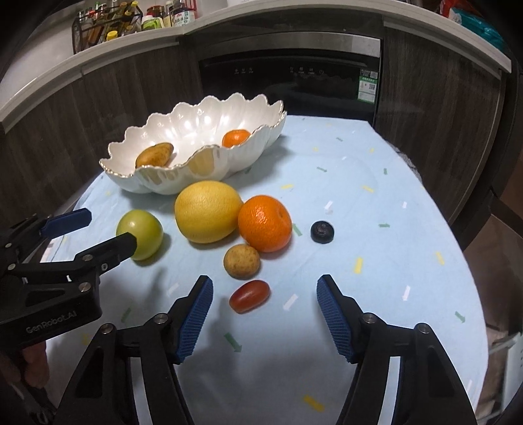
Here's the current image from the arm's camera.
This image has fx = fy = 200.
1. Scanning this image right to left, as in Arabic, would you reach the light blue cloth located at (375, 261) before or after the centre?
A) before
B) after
A
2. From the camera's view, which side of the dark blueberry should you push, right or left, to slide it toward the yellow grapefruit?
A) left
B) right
B
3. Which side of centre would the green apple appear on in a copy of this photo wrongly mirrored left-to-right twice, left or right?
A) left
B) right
A
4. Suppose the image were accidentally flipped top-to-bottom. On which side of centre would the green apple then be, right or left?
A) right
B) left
B
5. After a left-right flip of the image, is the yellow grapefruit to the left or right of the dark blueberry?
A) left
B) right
B
